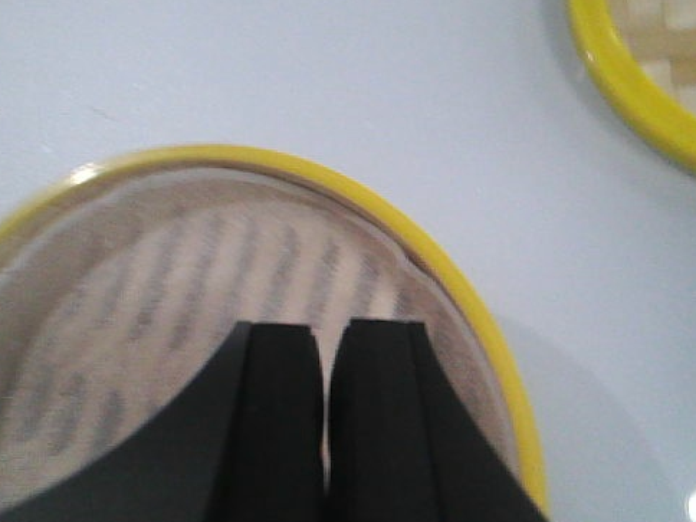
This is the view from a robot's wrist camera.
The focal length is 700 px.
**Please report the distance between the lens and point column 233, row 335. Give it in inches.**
Approximately 4.2in.

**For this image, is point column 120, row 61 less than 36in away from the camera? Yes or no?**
yes

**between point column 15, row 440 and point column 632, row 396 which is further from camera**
The more distant is point column 632, row 396.

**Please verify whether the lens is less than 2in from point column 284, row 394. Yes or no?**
no

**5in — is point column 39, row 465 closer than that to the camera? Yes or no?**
no

